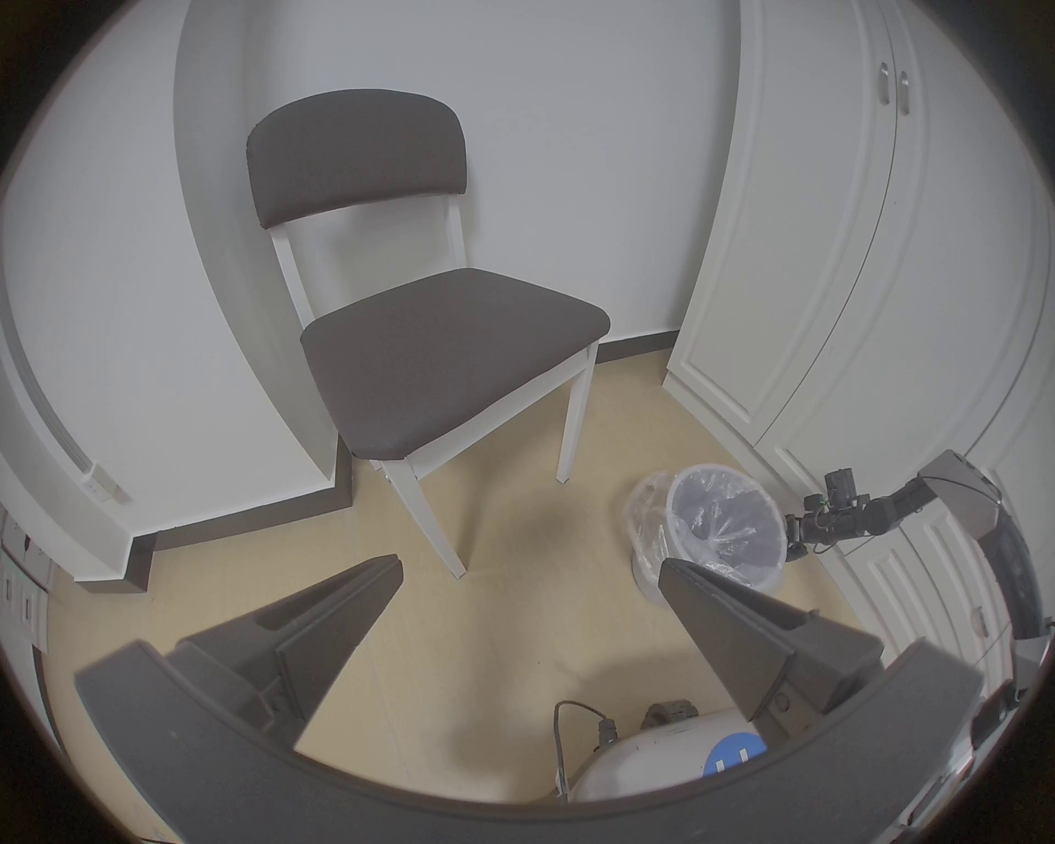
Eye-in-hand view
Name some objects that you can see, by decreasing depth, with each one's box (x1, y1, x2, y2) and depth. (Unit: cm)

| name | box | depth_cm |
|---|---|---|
| clear plastic bag | [625, 464, 786, 604] | 46.7 |
| brown chair | [247, 90, 610, 577] | 28.0 |

